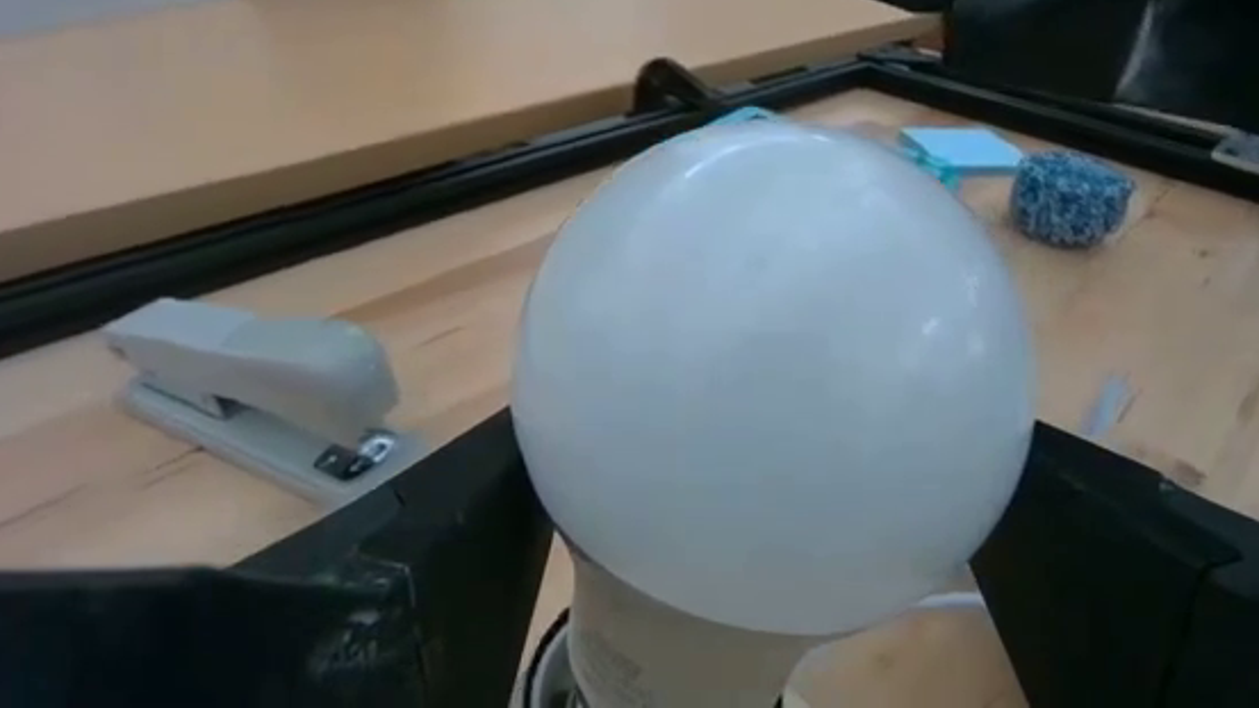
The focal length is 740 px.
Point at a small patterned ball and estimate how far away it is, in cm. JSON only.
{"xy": [1073, 192], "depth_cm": 39.9}
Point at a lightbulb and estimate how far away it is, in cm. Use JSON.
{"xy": [772, 369], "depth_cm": 6.7}
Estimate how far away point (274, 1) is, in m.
0.779
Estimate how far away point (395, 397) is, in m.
0.230
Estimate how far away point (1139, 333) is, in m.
0.348
